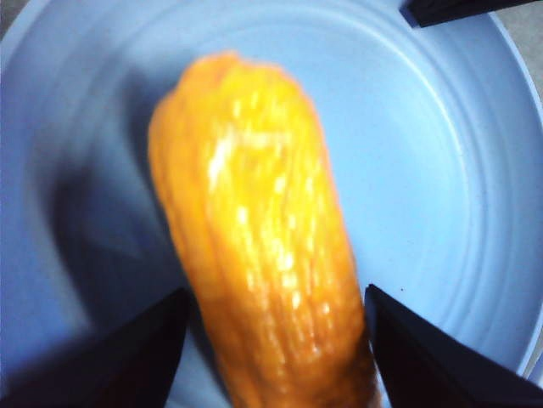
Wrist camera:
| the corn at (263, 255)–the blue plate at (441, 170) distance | 12 cm |
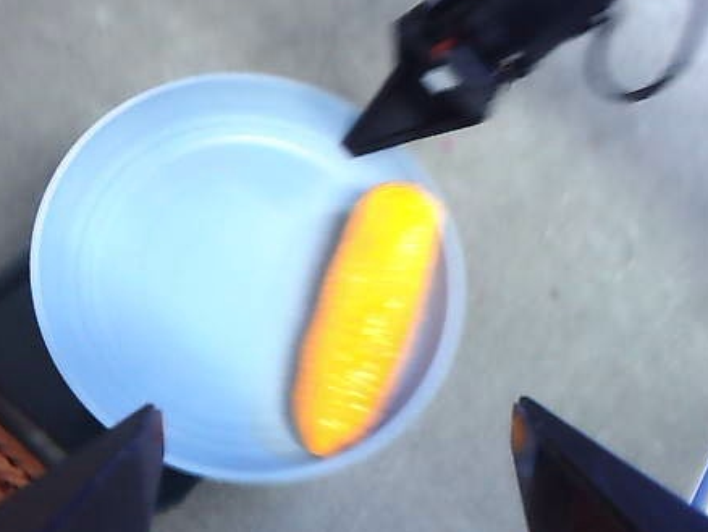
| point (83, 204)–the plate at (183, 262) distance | 6 cm |
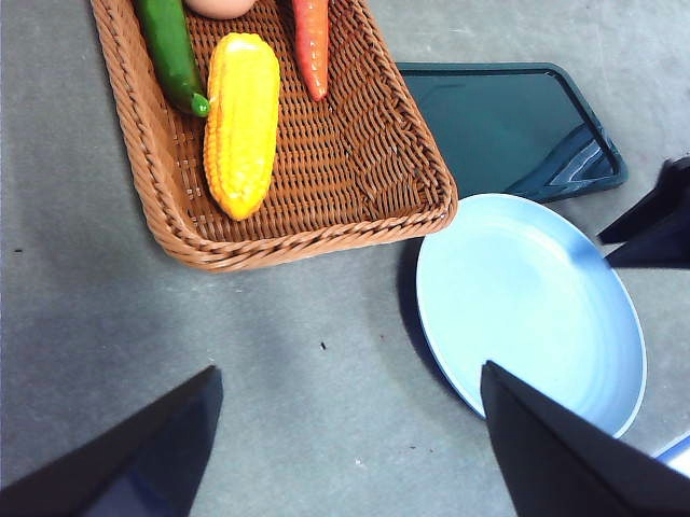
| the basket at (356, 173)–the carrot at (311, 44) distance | 11 cm |
